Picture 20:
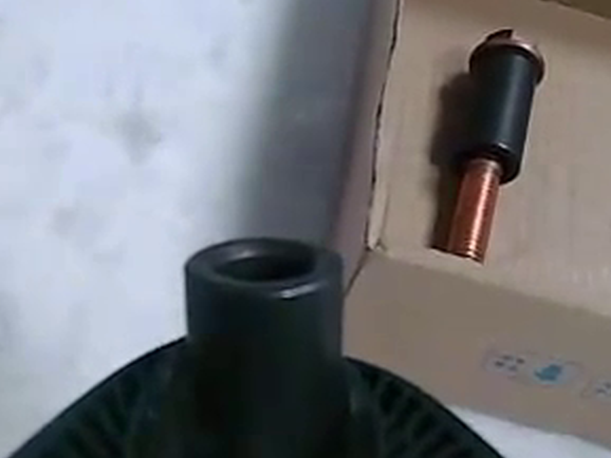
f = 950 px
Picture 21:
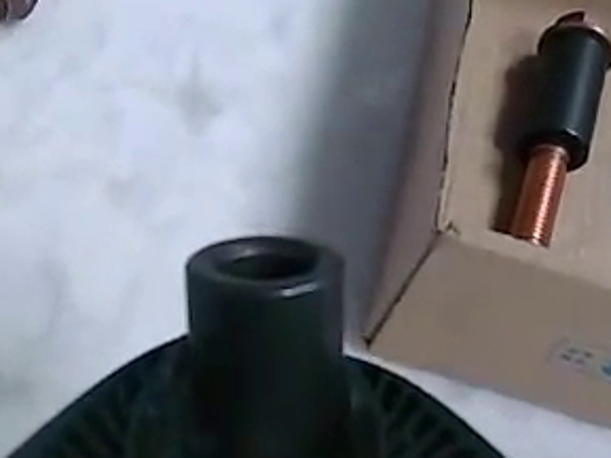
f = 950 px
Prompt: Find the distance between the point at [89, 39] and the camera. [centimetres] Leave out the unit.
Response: 23.4

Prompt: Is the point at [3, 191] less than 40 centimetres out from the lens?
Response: yes

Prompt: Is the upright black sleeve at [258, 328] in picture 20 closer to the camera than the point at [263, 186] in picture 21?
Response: yes

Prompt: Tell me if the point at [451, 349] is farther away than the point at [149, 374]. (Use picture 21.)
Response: yes

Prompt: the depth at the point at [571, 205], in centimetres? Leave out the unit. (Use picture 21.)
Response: 23.2

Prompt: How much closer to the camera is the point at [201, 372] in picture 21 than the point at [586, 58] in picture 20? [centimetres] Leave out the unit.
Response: 15.5

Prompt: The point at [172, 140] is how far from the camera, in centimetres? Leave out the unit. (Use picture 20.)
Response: 23.4

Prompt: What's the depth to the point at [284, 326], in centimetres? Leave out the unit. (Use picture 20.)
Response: 11.4

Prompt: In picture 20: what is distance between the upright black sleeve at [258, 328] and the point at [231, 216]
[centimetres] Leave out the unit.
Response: 11.4

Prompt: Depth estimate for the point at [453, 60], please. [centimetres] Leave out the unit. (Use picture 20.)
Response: 26.5

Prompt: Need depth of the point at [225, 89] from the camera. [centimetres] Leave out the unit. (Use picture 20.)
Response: 24.6

